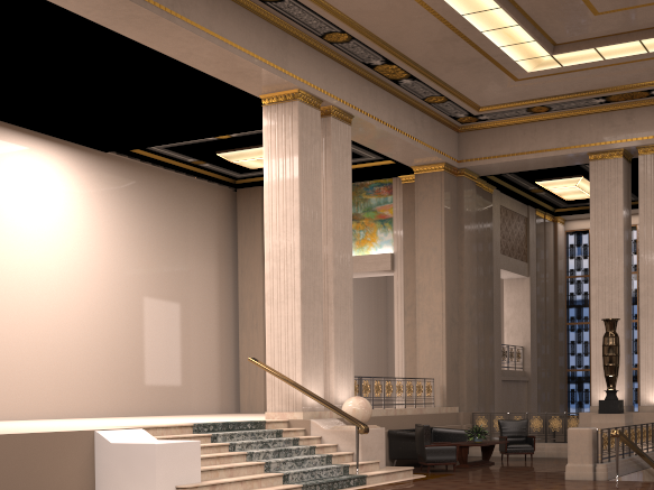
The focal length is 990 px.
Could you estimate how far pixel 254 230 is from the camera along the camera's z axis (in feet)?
79.1

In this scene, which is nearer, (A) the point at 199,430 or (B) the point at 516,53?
(A) the point at 199,430

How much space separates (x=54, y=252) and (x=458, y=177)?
342 inches

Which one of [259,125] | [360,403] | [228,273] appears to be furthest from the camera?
[228,273]

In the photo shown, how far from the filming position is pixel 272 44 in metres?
16.1

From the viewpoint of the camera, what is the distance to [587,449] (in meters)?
14.7

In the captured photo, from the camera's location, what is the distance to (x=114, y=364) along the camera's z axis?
20.6 meters

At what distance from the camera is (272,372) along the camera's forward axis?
15.7m

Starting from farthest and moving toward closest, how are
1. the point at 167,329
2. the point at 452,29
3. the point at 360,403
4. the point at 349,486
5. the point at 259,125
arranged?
1. the point at 167,329
2. the point at 259,125
3. the point at 452,29
4. the point at 360,403
5. the point at 349,486

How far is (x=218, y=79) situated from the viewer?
16.4 metres

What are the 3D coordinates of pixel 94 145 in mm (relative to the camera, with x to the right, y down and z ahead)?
(-4535, -1893, 20514)

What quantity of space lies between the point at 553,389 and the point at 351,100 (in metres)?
12.5

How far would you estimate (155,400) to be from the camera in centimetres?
2150

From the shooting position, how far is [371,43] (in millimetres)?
17277

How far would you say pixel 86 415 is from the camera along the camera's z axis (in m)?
19.8

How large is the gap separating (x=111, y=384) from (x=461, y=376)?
7.45 m

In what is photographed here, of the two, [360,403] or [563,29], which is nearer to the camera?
[360,403]

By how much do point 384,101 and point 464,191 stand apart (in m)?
3.82

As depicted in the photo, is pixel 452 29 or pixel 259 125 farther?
pixel 259 125

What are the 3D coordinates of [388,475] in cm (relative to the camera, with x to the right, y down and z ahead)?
(95, 359, 1515)

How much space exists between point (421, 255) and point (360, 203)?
8.26ft

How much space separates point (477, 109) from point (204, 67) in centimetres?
714

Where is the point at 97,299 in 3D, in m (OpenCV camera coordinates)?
(-4.60, 1.13, 20.39)
